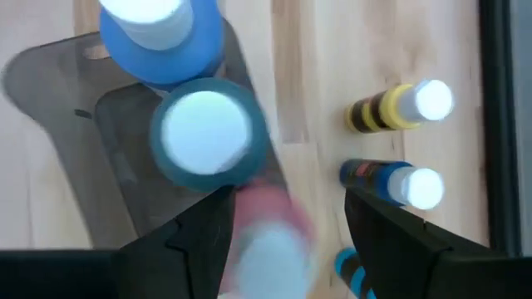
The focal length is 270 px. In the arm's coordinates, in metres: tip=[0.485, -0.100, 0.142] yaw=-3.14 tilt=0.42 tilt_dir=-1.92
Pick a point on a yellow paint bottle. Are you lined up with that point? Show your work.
Yellow paint bottle: pixel (409, 105)
Where the gripper would land: (254, 176)
Gap right in the picture ≈ 0.093 m
Gap up in the picture ≈ 0.052 m
Picture right, in the arm's axes = (cos(yaw), sin(yaw)) = (cos(-3.14), sin(-3.14)) = (-1.000, -0.002)
Picture up, in the arm's axes = (-sin(yaw), cos(yaw)) = (0.002, -1.000)
Move = gap right × picture right + gap up × picture up = 0.093 × (-1.000, -0.002) + 0.052 × (0.002, -1.000) = (-0.093, -0.052) m
Goal = tip + move = (0.485, -0.100) + (-0.093, -0.052) = (0.392, -0.152) m
Distance to move = √((-0.093)² + (-0.052)²) = 0.107 m
Lined up (within 0.02 m)? 0.107 ≥ 0.02, so no
